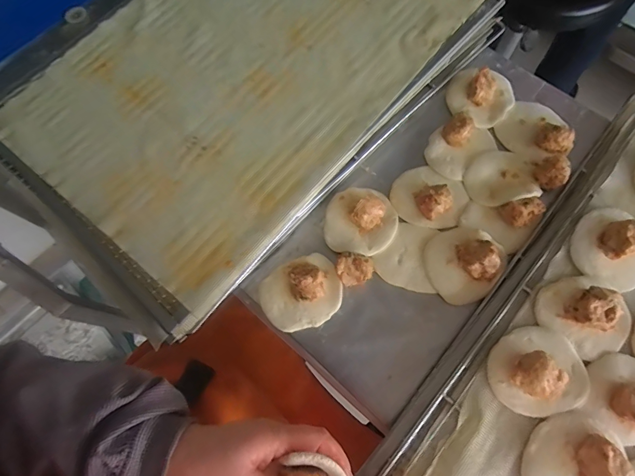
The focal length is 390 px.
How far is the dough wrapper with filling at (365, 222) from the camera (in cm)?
47.6
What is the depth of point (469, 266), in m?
0.44
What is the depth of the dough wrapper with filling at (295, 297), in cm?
45.7
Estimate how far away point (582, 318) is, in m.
0.39
